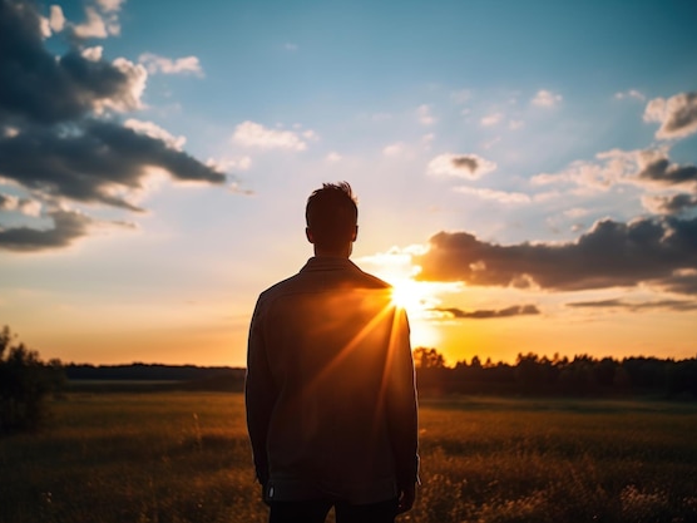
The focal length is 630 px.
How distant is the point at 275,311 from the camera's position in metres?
3.07

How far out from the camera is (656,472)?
550 inches

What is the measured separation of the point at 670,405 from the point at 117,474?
53914mm

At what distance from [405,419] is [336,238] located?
37.8 inches

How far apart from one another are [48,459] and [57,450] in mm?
2938

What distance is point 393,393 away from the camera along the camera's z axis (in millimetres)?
3066

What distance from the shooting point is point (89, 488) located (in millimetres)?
11578

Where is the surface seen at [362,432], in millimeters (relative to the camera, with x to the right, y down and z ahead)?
(68, 812, 2981)

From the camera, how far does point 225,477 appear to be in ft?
40.8

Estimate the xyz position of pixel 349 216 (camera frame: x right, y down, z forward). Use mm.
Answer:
(3, -233, 3246)

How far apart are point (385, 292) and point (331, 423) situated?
0.68 m

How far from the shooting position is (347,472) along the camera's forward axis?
2.93 metres

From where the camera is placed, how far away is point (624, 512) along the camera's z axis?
9.17 m

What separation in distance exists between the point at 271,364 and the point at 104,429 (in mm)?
25971

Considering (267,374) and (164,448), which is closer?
(267,374)

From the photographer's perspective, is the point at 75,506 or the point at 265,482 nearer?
the point at 265,482

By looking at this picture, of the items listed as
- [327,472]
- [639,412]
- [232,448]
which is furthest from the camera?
[639,412]

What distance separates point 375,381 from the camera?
3.02 m

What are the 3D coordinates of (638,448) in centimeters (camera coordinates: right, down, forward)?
(895, 577, 1940)

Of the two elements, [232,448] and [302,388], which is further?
[232,448]

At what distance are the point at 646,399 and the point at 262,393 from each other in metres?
77.2

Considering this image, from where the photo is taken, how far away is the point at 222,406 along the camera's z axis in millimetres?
44364

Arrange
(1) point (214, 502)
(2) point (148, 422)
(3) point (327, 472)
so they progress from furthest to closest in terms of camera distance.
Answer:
(2) point (148, 422) > (1) point (214, 502) > (3) point (327, 472)
